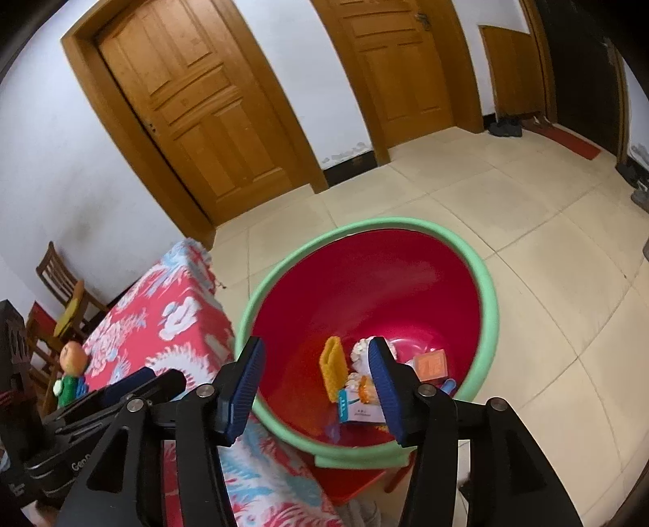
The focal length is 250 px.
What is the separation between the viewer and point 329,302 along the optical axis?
34.5cm

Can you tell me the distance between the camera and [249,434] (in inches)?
6.22

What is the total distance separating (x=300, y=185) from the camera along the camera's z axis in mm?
1669

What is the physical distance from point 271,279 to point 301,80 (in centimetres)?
128.0

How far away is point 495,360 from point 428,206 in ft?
2.50

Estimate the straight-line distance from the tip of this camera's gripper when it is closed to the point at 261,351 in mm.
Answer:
32

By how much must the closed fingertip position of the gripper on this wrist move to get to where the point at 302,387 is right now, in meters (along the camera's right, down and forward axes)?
(-0.022, 0.105, 0.173)

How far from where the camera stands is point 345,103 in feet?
3.80

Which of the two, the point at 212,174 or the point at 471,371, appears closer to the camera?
the point at 471,371

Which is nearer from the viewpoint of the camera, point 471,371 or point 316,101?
point 471,371

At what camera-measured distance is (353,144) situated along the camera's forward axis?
1348mm

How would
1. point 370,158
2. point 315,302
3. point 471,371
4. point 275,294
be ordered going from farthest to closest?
point 370,158 > point 315,302 > point 275,294 > point 471,371

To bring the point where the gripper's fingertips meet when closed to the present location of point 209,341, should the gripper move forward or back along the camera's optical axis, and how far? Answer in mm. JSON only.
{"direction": "forward", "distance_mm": 111}

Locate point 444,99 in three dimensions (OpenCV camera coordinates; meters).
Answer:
(0.966, -1.365, 1.384)

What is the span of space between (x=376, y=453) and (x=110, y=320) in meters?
0.54

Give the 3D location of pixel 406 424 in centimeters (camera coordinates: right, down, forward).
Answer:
(2.7, 4.6, 6.5)

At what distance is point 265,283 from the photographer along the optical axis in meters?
0.28

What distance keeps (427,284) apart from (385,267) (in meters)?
0.06

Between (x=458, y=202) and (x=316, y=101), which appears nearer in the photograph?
(x=458, y=202)

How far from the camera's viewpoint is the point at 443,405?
0.07 m

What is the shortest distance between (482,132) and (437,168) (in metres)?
0.73

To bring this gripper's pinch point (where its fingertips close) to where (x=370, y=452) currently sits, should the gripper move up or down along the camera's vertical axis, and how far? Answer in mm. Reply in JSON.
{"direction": "down", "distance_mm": 86}

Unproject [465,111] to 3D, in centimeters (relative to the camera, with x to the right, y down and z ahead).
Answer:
(109.8, -124.4, 133.1)

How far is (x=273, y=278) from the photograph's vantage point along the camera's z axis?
288 mm

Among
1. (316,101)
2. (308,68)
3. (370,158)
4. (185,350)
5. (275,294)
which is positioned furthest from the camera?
(370,158)

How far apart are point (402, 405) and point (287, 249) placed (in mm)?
1205

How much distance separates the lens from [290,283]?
0.987 ft
